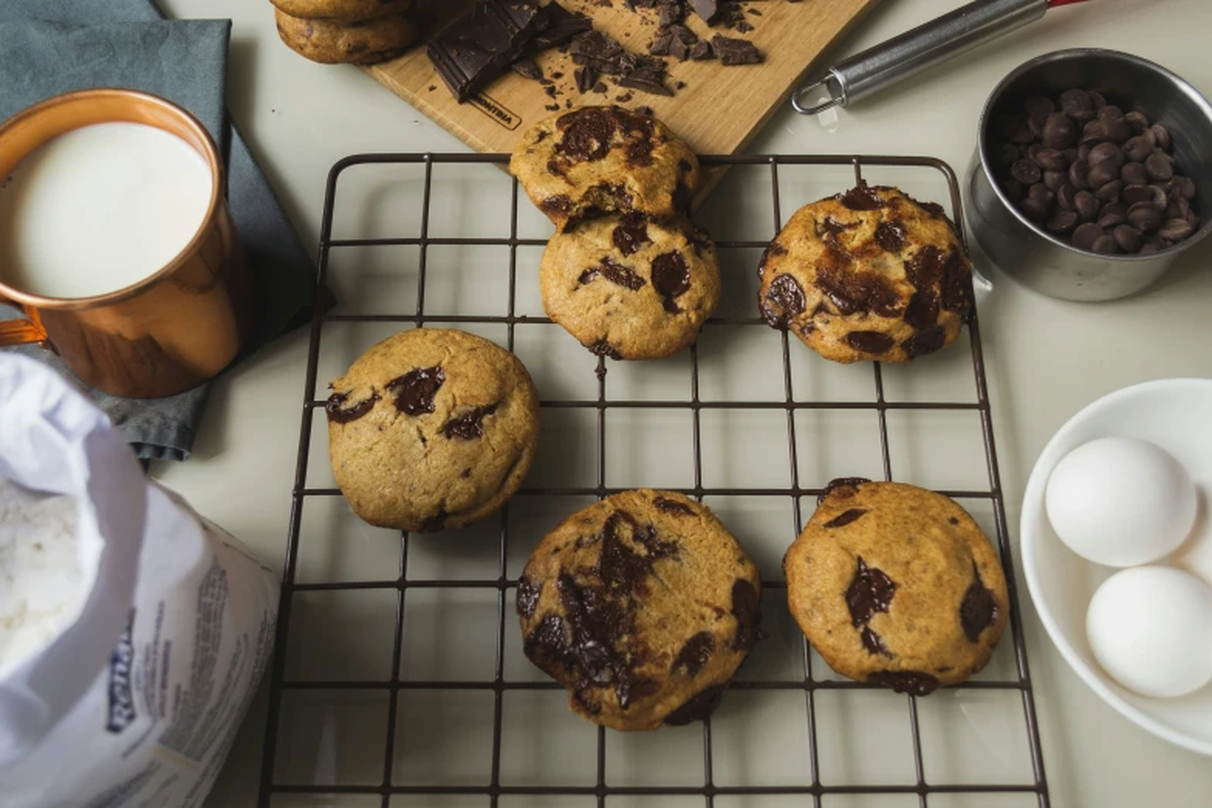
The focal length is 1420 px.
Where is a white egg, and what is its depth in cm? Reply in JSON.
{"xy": [1121, 502], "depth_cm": 49.3}
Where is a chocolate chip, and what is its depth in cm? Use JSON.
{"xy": [906, 681], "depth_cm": 50.4}
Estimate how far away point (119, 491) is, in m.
0.405
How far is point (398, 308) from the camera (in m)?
0.580
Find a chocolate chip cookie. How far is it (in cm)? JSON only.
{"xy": [641, 609], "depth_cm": 49.7}
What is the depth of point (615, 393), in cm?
57.1
